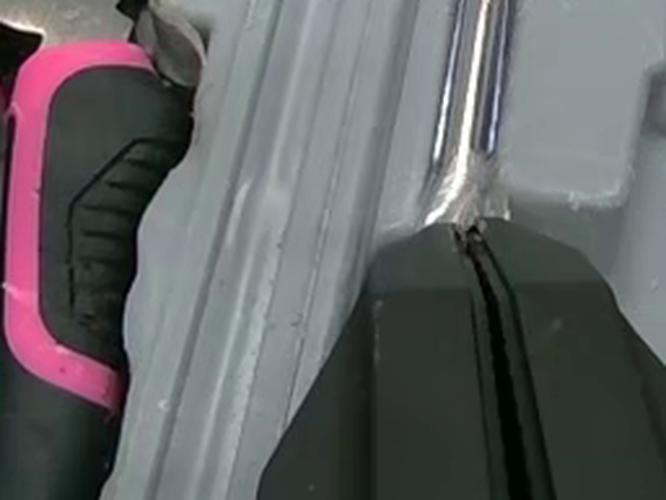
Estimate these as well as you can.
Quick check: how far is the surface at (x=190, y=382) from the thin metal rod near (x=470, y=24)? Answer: 54 mm
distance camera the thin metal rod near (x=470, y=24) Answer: 123 mm
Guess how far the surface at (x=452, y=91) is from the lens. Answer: 119 mm
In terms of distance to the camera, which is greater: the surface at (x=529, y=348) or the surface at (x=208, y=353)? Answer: The surface at (x=208, y=353)
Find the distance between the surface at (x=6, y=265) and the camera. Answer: 112 mm
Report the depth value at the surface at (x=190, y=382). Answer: 108 mm
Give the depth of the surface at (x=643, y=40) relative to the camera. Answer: 118 mm
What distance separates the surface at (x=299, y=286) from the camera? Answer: 108 mm
